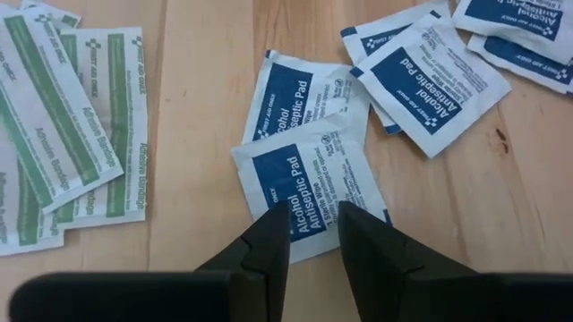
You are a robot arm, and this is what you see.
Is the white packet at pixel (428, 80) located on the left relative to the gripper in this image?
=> No.
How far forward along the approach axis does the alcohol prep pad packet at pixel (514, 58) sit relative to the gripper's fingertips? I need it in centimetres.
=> 3.8 centimetres.
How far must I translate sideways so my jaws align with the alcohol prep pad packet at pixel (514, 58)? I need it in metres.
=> Right: 0.089 metres.
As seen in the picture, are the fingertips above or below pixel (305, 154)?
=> Below.
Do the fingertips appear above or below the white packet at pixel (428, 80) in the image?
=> Below.
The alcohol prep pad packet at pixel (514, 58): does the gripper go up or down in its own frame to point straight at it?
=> Up.
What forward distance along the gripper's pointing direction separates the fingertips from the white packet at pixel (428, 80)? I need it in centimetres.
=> 3.4 centimetres.
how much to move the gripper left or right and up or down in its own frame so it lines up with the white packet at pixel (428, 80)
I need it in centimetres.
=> Right: 5.1 centimetres and up: 4.5 centimetres.
